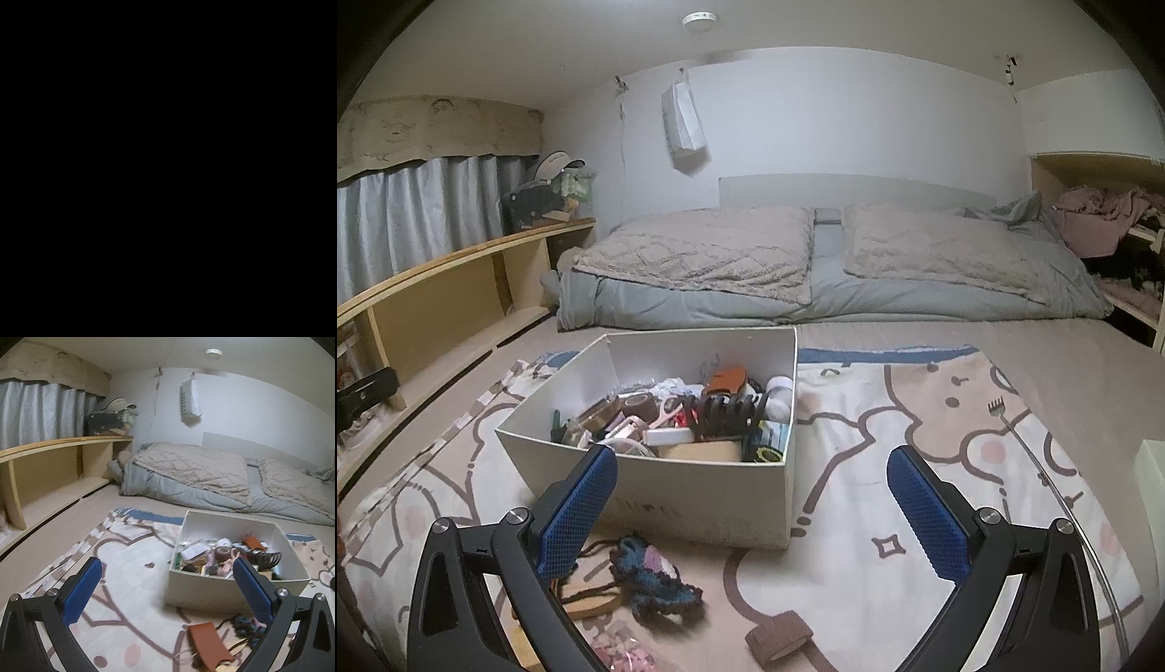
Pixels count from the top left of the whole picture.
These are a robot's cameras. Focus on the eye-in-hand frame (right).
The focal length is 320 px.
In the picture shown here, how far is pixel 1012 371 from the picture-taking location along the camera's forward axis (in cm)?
46.1

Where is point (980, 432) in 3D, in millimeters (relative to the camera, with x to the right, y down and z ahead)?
(303, 102, 340)

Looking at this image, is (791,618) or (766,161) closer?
(791,618)

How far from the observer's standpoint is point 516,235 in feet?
2.385

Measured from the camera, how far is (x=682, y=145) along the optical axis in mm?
902

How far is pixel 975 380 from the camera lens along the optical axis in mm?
433

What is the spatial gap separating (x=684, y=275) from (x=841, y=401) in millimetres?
559

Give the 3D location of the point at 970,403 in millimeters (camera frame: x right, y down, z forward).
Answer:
(327, 73, 399)

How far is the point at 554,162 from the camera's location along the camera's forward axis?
867 millimetres

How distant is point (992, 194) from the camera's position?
0.926 metres

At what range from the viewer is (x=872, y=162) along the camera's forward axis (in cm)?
96.4

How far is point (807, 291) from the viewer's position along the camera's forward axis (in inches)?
30.78

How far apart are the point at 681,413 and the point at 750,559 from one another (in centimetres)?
18.8

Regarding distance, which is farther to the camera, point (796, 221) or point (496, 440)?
point (796, 221)

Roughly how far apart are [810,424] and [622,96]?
138.0 centimetres

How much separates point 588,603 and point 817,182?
4.044 feet

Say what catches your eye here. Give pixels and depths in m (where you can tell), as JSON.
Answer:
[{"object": "back scratcher", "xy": [1025, 444]}, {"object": "white open box", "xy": [698, 496], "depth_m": 0.222}, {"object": "pink packet", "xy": [627, 656]}, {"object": "patterned blanket", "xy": [906, 413], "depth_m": 0.404}, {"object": "brown tape roll", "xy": [780, 639]}]

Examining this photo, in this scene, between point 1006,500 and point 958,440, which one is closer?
point 1006,500
